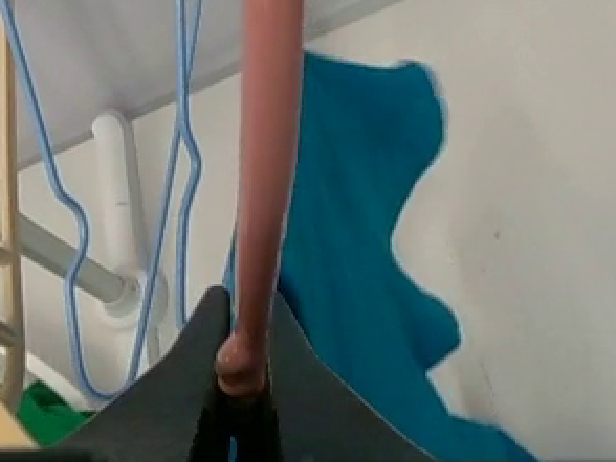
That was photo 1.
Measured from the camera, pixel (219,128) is 0.735 m away.
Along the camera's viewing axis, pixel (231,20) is 0.707 m out.
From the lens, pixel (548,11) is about 0.654 m away.
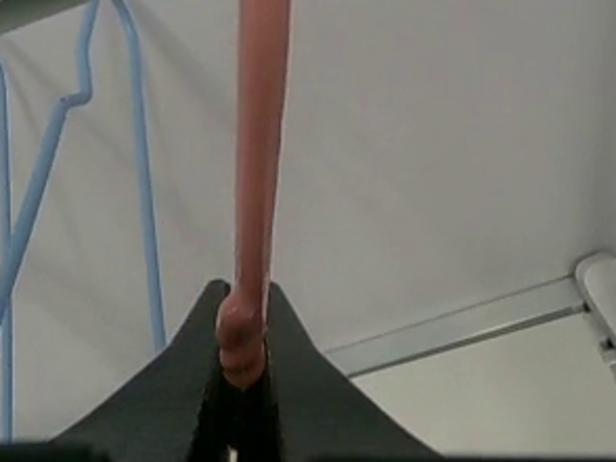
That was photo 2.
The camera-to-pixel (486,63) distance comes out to 0.399 m.
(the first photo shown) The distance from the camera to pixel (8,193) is 0.337 m.
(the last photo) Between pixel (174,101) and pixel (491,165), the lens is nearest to pixel (174,101).
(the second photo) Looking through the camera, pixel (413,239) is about 0.505 m away.
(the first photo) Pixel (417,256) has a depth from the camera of 0.622 m.
